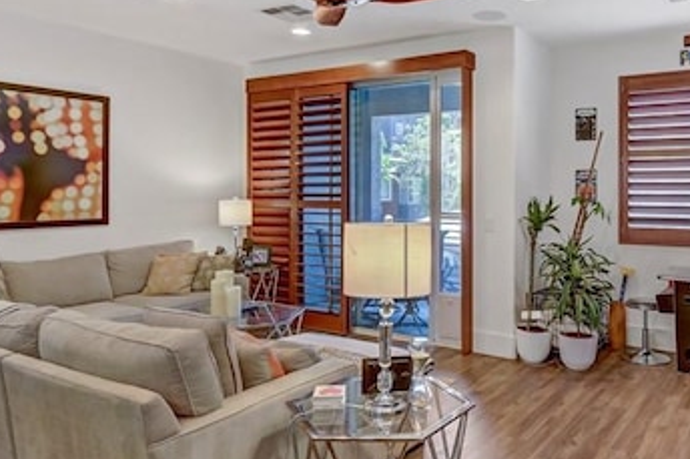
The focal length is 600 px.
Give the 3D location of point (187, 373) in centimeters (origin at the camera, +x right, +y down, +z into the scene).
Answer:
(-51, 48, 220)

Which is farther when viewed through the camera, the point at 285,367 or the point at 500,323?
the point at 500,323

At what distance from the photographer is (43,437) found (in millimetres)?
2446

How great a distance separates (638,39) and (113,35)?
4.61 metres

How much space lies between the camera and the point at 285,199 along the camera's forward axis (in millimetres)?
6382

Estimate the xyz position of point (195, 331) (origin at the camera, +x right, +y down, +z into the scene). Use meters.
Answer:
(-0.51, 0.36, 2.31)

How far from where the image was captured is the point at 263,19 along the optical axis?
15.7ft

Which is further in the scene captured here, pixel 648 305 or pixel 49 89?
pixel 49 89

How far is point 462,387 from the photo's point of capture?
4227 millimetres

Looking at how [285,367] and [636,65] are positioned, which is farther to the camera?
[636,65]

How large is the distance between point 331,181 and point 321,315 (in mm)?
1334

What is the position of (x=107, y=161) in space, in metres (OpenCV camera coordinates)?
(-2.02, -0.62, 5.68)

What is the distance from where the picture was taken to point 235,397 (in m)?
2.40

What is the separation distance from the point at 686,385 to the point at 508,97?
2585 millimetres

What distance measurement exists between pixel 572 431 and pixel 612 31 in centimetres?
324

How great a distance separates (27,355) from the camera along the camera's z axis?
104 inches

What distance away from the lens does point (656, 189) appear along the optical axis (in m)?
4.75

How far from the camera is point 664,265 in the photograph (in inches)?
187

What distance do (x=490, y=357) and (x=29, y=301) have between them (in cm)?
351

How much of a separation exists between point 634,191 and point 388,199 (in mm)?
2250

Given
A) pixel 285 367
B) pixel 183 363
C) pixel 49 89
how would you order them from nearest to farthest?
pixel 183 363 → pixel 285 367 → pixel 49 89

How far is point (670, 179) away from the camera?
15.3ft

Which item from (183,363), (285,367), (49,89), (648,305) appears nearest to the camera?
(183,363)
